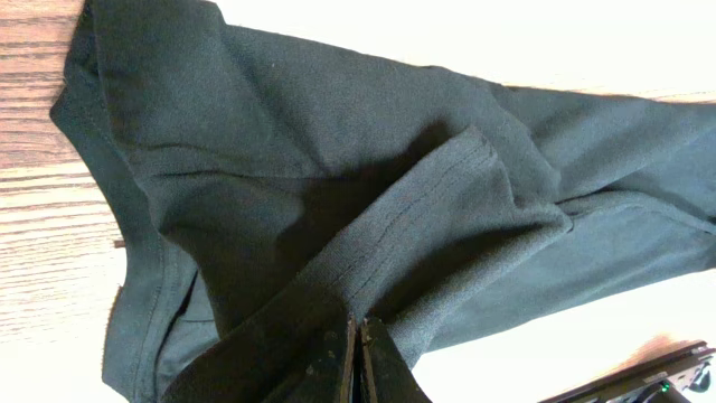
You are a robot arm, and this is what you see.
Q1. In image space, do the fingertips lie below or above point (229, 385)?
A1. above

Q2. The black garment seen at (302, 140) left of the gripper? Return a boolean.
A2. true

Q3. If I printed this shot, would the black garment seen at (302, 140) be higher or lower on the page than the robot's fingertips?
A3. higher

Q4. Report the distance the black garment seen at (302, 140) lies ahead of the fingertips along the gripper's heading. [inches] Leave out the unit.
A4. 4.6

